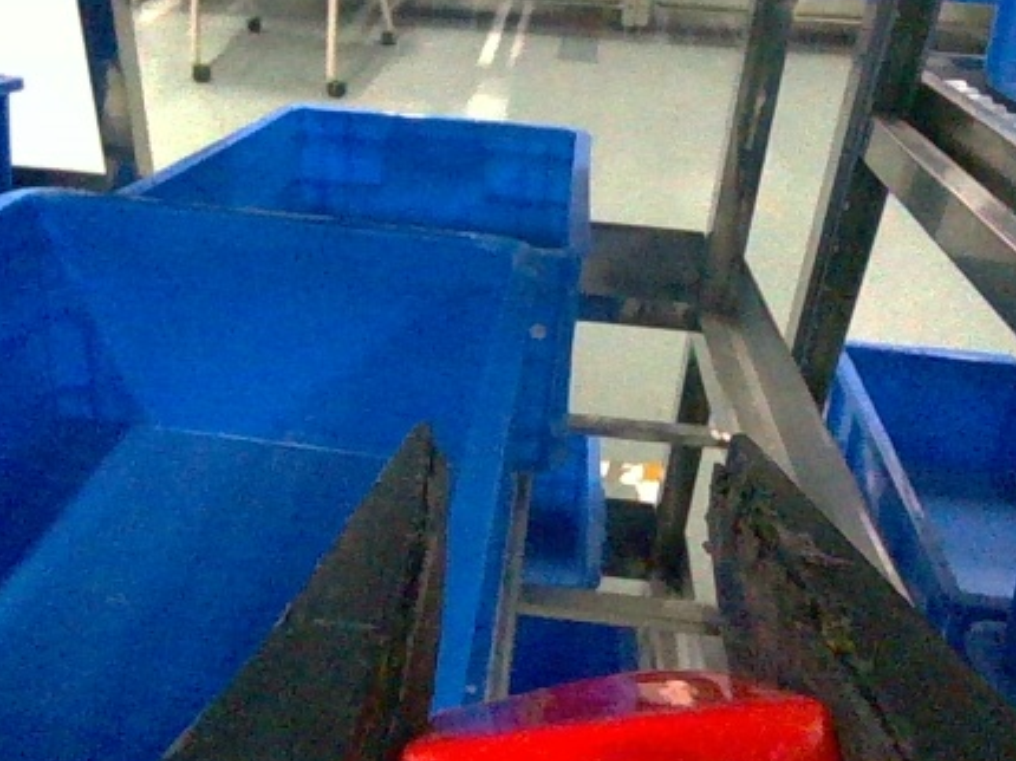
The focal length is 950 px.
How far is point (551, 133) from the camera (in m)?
1.007
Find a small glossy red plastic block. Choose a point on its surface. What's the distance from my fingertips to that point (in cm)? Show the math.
Where the fingertips would meet: pixel (576, 461), depth ≈ 10.1 cm
Small glossy red plastic block: pixel (629, 731), depth ≈ 6.8 cm
Ahead = object depth - fingertip depth = 6.8 - 10.1 = -3.3 cm
Right of the fingertips ≈ 0.1 cm
Down from the fingertips ≈ 1.2 cm
Total distance = √(ahead² + right² + down²) = √((-3.3)² + 0.1² + 1.2²) = 3.5 cm
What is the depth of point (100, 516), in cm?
55.2
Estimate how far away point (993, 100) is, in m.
0.950
